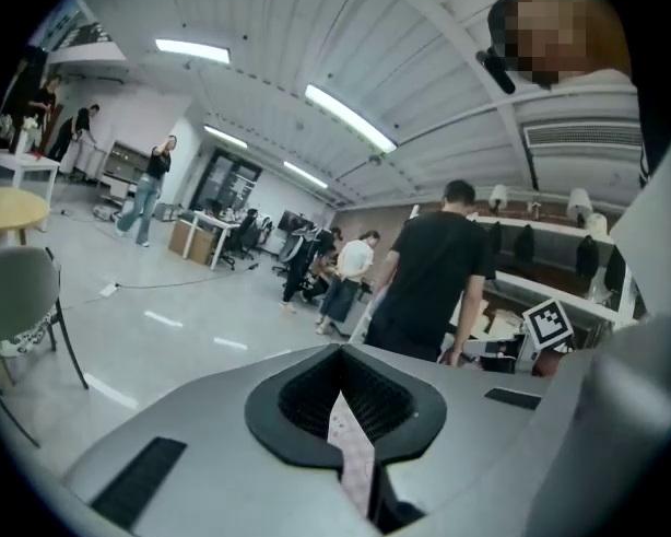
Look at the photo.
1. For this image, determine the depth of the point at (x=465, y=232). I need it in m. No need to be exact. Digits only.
0.6
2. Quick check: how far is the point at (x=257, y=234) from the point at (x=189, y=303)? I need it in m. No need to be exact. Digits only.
1.7
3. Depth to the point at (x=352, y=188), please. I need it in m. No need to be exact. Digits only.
4.2
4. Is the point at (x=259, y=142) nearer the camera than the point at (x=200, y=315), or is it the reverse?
point at (x=200, y=315)
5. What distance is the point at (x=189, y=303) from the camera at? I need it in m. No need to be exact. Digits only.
1.3
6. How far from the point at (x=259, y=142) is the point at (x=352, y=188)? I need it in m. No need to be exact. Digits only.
2.7
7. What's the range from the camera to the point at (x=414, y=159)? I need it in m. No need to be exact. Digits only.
2.1
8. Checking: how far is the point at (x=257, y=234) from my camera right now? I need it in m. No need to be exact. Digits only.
2.8
